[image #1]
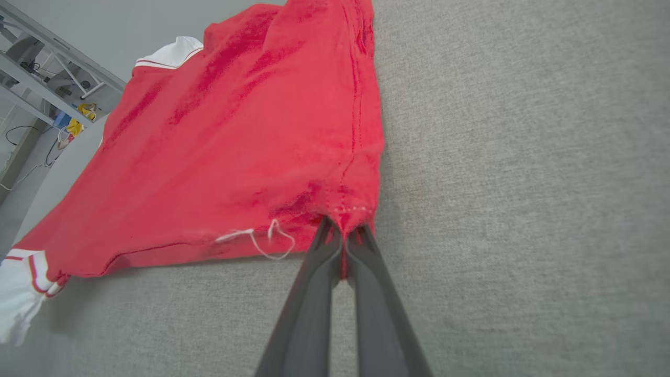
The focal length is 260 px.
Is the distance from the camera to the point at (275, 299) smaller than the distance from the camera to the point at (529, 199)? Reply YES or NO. NO
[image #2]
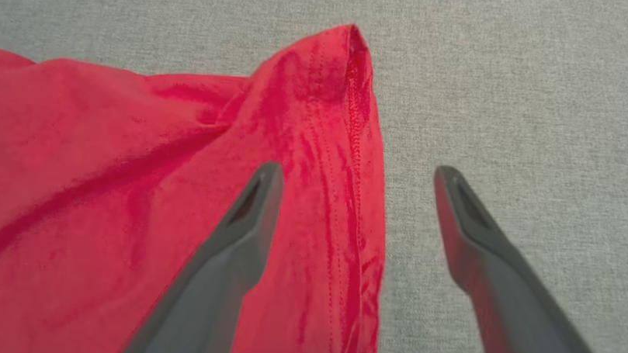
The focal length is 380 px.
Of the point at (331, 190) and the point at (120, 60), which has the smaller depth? Between the point at (331, 190) and the point at (120, 60), the one that comes first in depth is the point at (331, 190).
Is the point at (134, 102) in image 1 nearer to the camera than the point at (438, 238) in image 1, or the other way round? In the depth comparison of the point at (438, 238) in image 1 and the point at (134, 102) in image 1, the closer one is the point at (438, 238) in image 1.
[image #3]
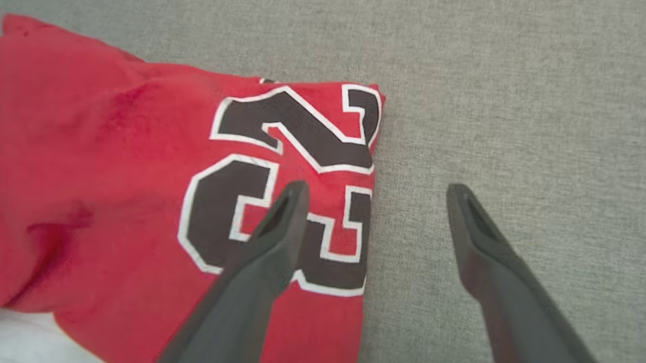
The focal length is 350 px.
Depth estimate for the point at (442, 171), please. Measured from the camera, the point at (442, 171) is 15.7 centimeters away.
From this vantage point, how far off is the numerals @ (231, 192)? The numerals @ (231, 192) have a depth from the camera of 13.4 centimeters.
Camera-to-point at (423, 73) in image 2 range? The point at (423, 73) in image 2 sits 20.5 centimeters from the camera.
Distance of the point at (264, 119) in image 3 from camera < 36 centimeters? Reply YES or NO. YES
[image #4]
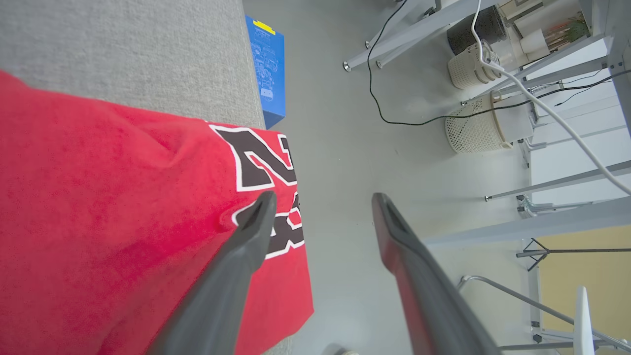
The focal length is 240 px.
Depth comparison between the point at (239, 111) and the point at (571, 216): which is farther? Between the point at (571, 216) and the point at (239, 111), the one that lies farther from the camera is the point at (571, 216).
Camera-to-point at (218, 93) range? The point at (218, 93) appears at a camera distance of 19.5 centimeters.
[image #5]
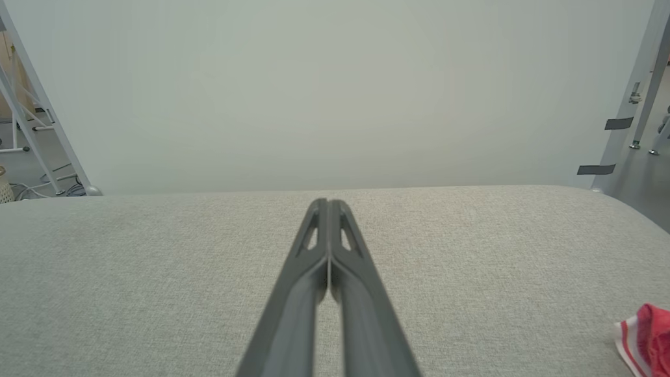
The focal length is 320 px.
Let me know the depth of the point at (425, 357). The point at (425, 357) is at a depth of 23.9 centimeters.
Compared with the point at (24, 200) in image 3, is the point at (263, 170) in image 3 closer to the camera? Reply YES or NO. YES
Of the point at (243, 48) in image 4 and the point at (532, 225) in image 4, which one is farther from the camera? As for the point at (532, 225) in image 4 and the point at (243, 48) in image 4, the farther away is the point at (532, 225) in image 4.
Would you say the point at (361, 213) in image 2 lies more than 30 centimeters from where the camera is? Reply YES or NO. NO
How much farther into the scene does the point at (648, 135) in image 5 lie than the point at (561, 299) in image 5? The difference in camera distance, the point at (648, 135) in image 5 minus the point at (561, 299) in image 5, is 120.8 centimeters.
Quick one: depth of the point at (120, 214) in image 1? The scene depth at the point at (120, 214) in image 1 is 23.0 centimeters.
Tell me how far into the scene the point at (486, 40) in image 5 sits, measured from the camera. Seen from the camera, the point at (486, 40) in image 5 lies at a depth of 53.2 centimeters.
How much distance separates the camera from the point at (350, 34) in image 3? Measured from the camera, the point at (350, 34) in image 3 is 18.8 centimeters away.
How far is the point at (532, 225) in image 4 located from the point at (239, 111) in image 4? The point at (239, 111) in image 4 lies at a distance from the point at (532, 225) in image 4 of about 74.7 centimeters.
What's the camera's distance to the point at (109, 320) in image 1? The range from the camera to the point at (109, 320) in image 1 is 21.0 centimeters.
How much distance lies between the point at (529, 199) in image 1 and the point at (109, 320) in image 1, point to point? From the point at (529, 199) in image 1 to the point at (109, 320) in image 1 it is 31.5 centimeters.
